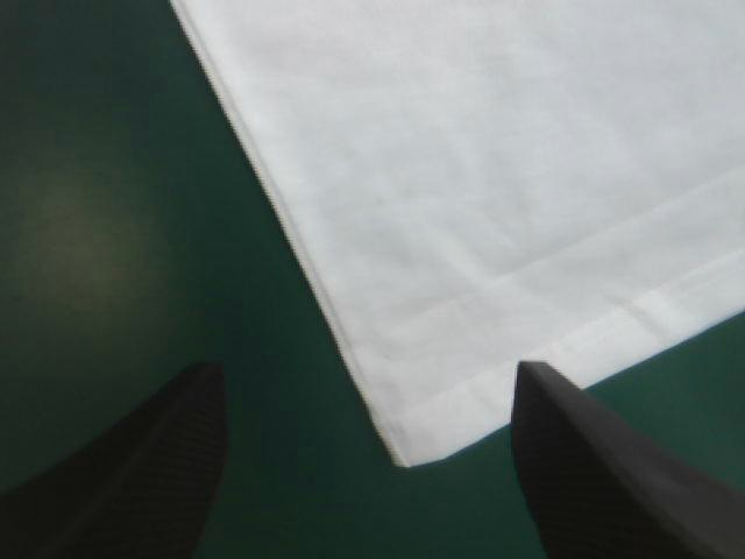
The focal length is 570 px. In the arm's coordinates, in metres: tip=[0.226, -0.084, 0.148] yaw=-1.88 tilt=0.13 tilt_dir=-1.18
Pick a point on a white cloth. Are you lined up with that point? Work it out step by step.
White cloth: at (501, 175)
Going straight down, the gripper lands at: (346, 276)
Gap right in the image ≈ 0.054 m
Gap up in the image ≈ 0.033 m
Image right, in the arm's axes = (cos(yaw), sin(yaw)) = (cos(-1.88), sin(-1.88)) = (-0.304, -0.953)
Image up, in the arm's axes = (-sin(yaw), cos(yaw)) = (0.953, -0.304)
Move = gap right * image right + gap up * image up = 0.054 * (-0.304, -0.953) + 0.033 * (0.953, -0.304) = (0.015, -0.061) m
New position = tip + move = (0.226, -0.084) + (0.015, -0.061) = (0.241, -0.145) m
Length of the move = sqrt(0.015^2 + (-0.061)^2) = 0.063 m
Lined up (within 0.02 m)? 0.063 >= 0.02, so no
